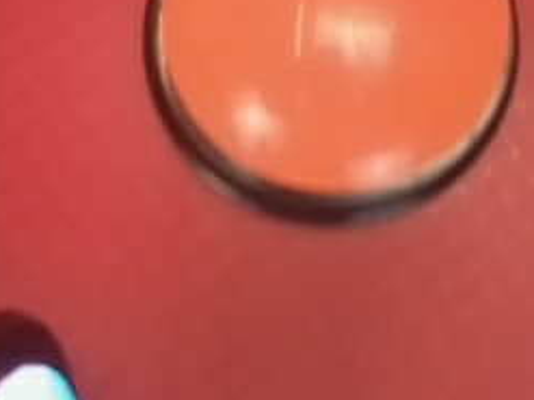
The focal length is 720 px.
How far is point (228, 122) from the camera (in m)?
0.140
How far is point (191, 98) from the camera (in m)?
0.140
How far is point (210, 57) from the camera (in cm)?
14.0
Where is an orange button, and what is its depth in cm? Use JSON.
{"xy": [336, 37], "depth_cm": 14.0}
